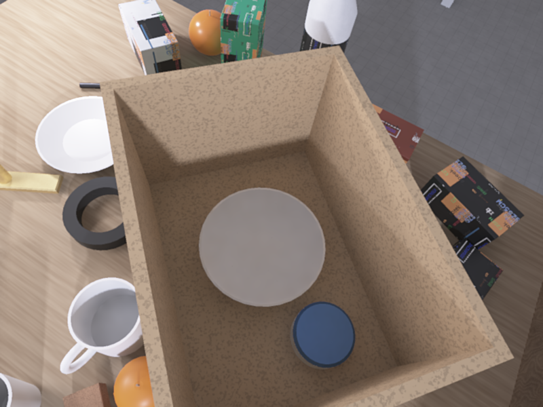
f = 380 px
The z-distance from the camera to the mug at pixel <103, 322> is 51 centimetres.
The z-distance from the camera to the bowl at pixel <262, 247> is 58 centimetres.
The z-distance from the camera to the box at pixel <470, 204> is 59 centimetres.
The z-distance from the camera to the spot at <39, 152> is 60 centimetres.
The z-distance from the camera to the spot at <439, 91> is 173 centimetres.
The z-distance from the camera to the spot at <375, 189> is 47 centimetres.
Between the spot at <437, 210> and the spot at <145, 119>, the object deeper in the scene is the spot at <437, 210>.
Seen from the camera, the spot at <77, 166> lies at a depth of 61 centimetres.
